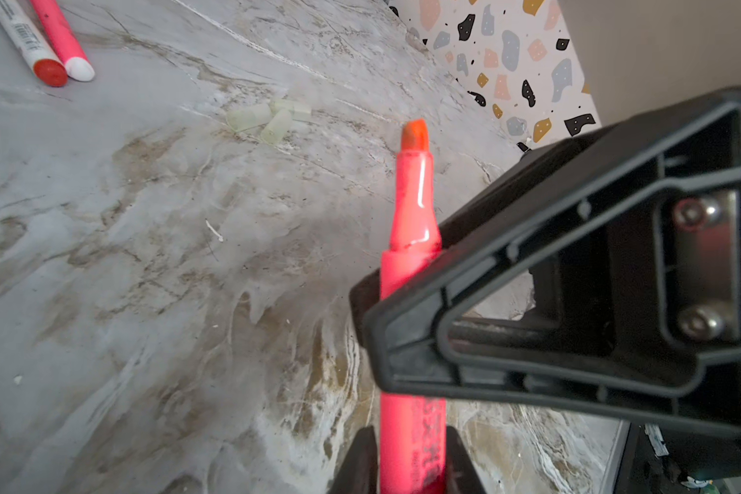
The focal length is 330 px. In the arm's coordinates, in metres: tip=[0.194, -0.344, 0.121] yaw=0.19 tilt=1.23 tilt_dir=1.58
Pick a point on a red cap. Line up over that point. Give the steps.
Red cap: pixel (48, 69)
Where the gripper would land: (408, 452)
Error right in the image: about -0.216 m
Error up in the image: about 0.209 m
Image right, in the arm's axes = (cos(yaw), sin(yaw)) = (cos(0.19), sin(0.19)) = (0.982, 0.189)
Image up, in the arm's axes = (-sin(yaw), cos(yaw)) = (-0.189, 0.982)
Move = error right * image right + error up * image up = -0.216 * (0.982, 0.189) + 0.209 * (-0.189, 0.982) = (-0.252, 0.164) m
New position = tip + move = (0.194, -0.344) + (-0.252, 0.164) = (-0.058, -0.180) m
Distance to move = sqrt((-0.252)^2 + 0.164^2) = 0.301 m
Lined up already (within 0.02 m)? 0.301 >= 0.02, so no
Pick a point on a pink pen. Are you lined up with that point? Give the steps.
Pink pen: pixel (65, 43)
Where the gripper would land: (408, 452)
Error right in the image: about -0.222 m
Error up in the image: about 0.237 m
Image right, in the arm's axes = (cos(yaw), sin(yaw)) = (cos(0.19), sin(0.19)) = (0.982, 0.189)
Image up, in the arm's axes = (-sin(yaw), cos(yaw)) = (-0.189, 0.982)
Move = error right * image right + error up * image up = -0.222 * (0.982, 0.189) + 0.237 * (-0.189, 0.982) = (-0.263, 0.191) m
New position = tip + move = (0.194, -0.344) + (-0.263, 0.191) = (-0.069, -0.153) m
Distance to move = sqrt((-0.263)^2 + 0.191^2) = 0.325 m
Lined up (within 0.02 m)? 0.325 >= 0.02, so no
